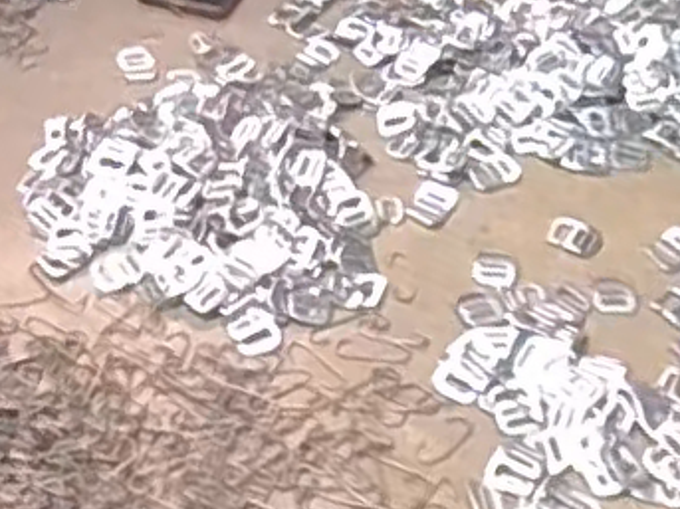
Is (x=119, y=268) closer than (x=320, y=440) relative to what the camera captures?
No

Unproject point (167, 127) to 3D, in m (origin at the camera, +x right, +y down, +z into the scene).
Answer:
(-0.120, -0.088, 0.776)

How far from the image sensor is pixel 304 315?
673 millimetres

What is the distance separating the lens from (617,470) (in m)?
0.608

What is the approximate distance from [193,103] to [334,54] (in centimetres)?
13.9

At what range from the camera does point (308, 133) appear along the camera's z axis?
783 millimetres

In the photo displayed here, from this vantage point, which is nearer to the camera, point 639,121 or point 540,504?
point 540,504

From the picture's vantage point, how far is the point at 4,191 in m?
0.737

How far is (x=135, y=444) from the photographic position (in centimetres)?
59.4

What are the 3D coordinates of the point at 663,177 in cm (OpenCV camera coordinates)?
(21.9, -5.2, 79.7)

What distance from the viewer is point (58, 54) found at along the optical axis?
2.833 feet

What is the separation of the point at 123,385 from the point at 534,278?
0.263 meters

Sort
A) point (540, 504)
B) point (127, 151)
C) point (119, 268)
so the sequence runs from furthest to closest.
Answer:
1. point (127, 151)
2. point (119, 268)
3. point (540, 504)

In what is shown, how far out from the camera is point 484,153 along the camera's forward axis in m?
0.797

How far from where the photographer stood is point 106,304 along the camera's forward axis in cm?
67.1

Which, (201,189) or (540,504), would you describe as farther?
(201,189)

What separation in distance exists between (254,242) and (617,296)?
0.739 feet

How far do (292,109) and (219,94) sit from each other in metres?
0.055

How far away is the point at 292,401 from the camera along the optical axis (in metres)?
0.629

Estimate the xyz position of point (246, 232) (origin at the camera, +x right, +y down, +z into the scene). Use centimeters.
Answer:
(-5.9, -1.4, 70.6)

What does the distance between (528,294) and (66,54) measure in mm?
408

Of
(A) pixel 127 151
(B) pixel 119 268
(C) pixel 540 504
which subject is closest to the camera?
(C) pixel 540 504

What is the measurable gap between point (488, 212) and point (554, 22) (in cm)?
22.6
